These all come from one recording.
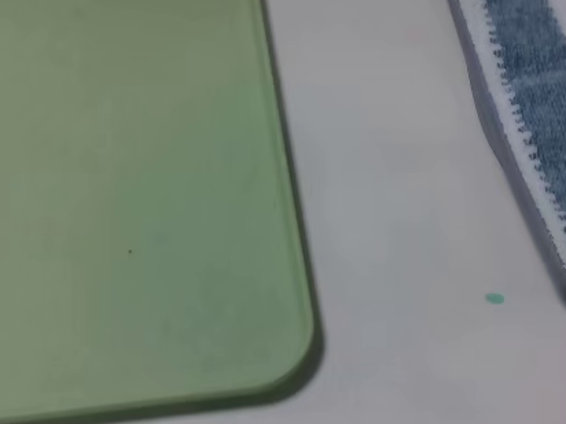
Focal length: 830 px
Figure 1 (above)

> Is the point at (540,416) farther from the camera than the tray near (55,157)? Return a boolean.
false
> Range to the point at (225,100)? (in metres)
That's 0.471 meters.
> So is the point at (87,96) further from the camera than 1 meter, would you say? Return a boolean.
false
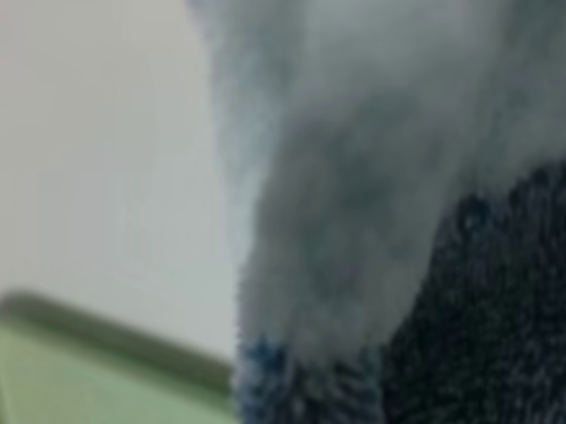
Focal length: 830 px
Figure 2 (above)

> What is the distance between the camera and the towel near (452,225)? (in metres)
The camera is 0.152 meters from the towel near (452,225).
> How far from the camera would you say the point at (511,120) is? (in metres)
About 0.143 meters.
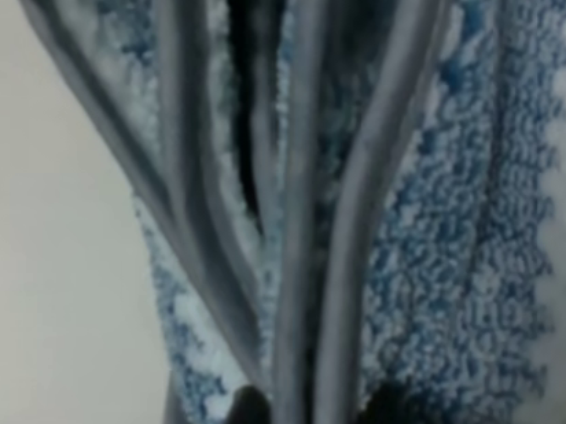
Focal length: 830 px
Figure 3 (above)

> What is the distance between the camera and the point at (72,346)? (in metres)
About 0.200 meters.
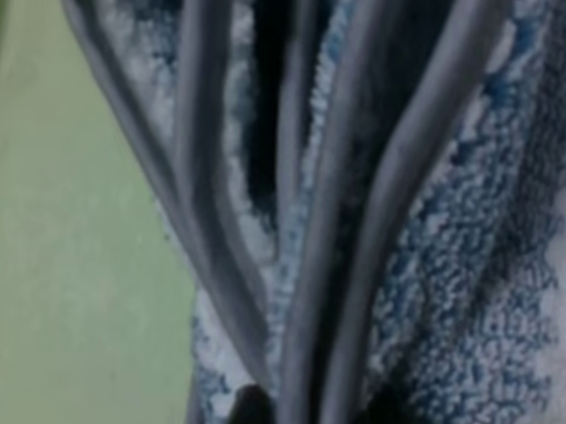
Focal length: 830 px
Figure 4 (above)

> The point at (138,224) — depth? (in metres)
Roughly 0.247 meters from the viewpoint.
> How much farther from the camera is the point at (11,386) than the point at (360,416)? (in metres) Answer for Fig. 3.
Looks like 0.092 meters.
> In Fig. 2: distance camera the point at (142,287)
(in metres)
Maybe 0.266 meters.
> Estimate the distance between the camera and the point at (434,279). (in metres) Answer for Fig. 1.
I'd estimate 0.406 meters.
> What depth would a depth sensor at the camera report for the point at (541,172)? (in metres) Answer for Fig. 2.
0.143 meters from the camera.
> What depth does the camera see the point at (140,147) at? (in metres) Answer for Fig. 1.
That's 0.450 meters.
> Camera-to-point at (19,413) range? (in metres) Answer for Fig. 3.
The point at (19,413) sits about 0.200 meters away.
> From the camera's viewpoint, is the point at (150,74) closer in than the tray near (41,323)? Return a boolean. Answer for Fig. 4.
true
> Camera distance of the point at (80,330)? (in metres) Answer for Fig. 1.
Close to 0.387 meters.
